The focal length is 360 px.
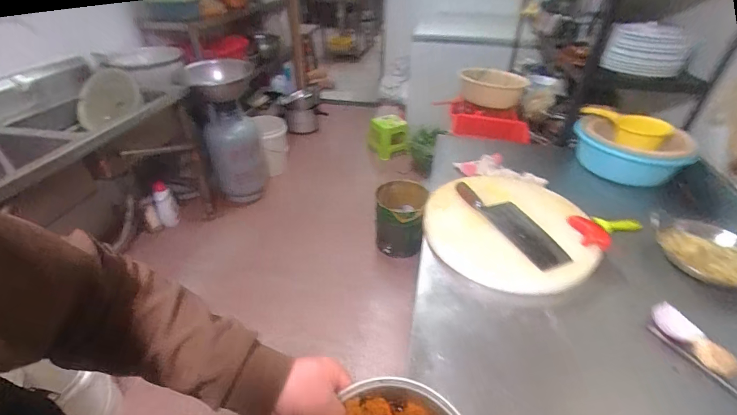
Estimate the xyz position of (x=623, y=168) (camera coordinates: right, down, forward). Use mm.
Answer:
(816, -124, 1154)

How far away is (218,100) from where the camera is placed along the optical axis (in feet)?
6.86

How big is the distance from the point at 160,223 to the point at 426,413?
7.265ft

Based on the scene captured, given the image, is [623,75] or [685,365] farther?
[623,75]

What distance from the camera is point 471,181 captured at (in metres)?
1.07

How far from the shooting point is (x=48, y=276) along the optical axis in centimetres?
26.9

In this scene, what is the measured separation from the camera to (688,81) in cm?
121.4

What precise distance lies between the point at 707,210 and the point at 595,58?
67.5cm

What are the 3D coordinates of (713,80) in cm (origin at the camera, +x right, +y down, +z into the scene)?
(113.8, -41.9, 118.7)

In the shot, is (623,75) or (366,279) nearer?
(623,75)

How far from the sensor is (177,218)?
229.1 cm

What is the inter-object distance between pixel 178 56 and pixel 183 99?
0.25 m

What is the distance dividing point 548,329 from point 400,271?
1.28 m

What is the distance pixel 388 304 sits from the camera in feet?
6.00

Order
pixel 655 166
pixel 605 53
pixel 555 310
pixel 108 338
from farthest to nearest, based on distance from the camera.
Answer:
pixel 605 53, pixel 655 166, pixel 555 310, pixel 108 338

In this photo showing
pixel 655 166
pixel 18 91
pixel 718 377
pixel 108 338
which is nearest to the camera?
pixel 108 338

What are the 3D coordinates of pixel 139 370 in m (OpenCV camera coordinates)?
(-0.239, 0.171, 0.376)

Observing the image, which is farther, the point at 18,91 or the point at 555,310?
the point at 18,91

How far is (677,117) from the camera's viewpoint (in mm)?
1287

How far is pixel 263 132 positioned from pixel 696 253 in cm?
221.0

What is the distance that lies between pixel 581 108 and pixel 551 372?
1.05 m

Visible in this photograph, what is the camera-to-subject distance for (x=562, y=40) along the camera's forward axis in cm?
166.0

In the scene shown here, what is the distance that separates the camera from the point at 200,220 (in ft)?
7.46
